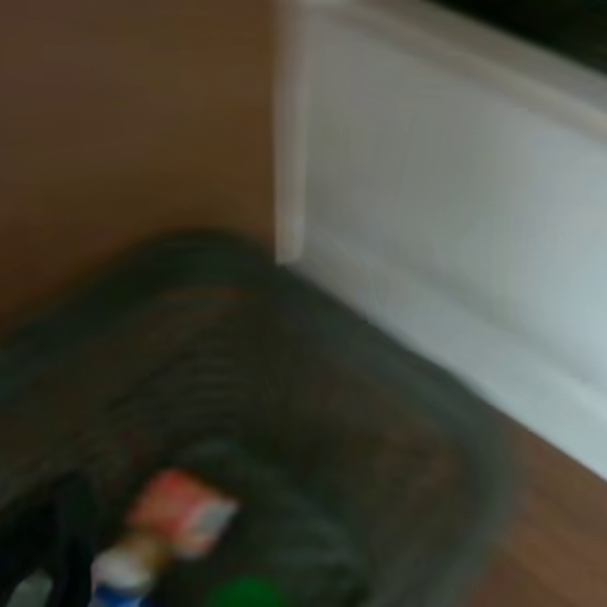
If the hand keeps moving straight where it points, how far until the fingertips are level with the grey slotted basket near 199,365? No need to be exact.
33 centimeters.
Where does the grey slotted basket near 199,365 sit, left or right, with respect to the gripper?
Left.
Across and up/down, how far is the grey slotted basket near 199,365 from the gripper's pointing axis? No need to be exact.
Left by 15 centimeters / down by 18 centimeters.
